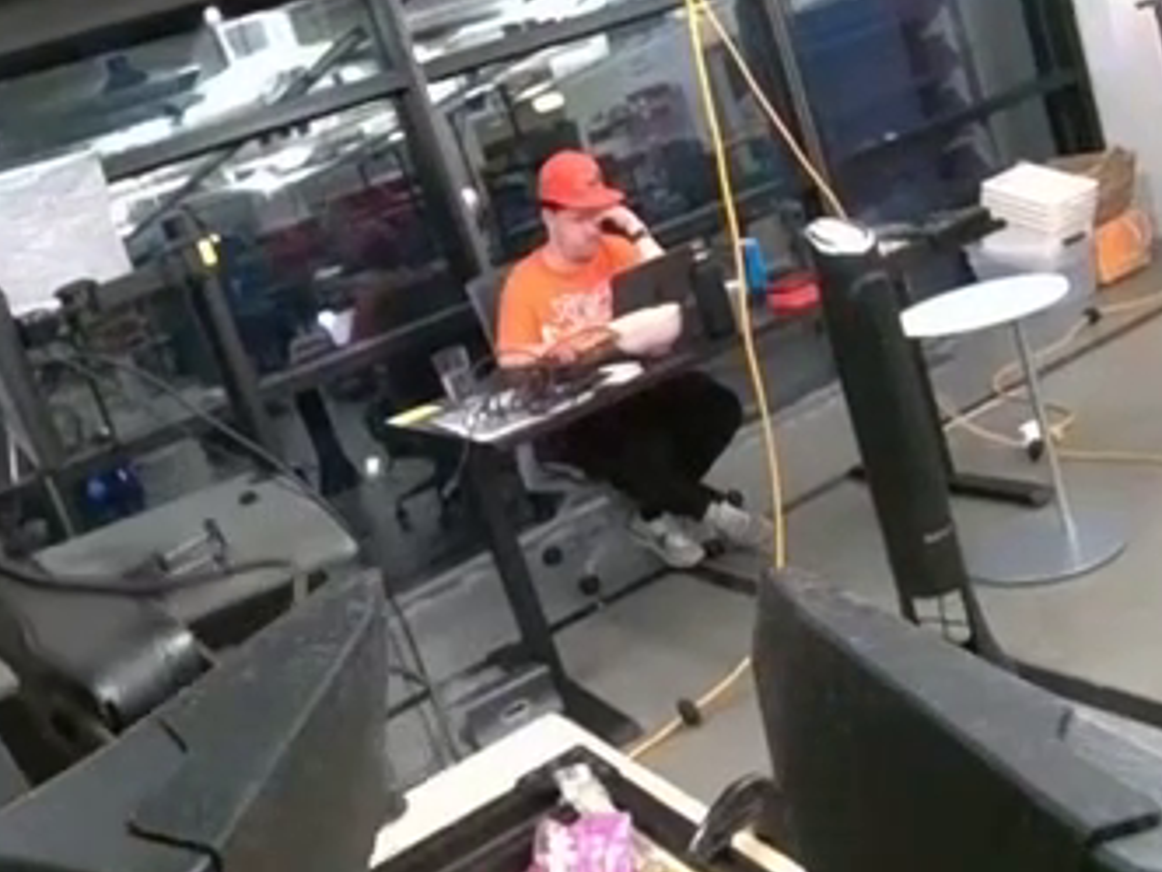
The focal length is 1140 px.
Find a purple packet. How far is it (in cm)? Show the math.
Position in the image: (586, 852)
Opposite edges: (533, 866), (635, 866)
Span in the image = 635 − 533 = 102 px
Physical span ≈ 6.9 cm
Distance from the camera = focal length × physical span / span in the image = 1140 × 6.9 / 102 = 77.1 cm
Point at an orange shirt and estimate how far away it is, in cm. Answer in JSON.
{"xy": [554, 302], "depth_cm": 324.3}
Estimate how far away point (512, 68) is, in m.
4.069
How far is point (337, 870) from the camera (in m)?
0.084
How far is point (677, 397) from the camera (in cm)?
348.6
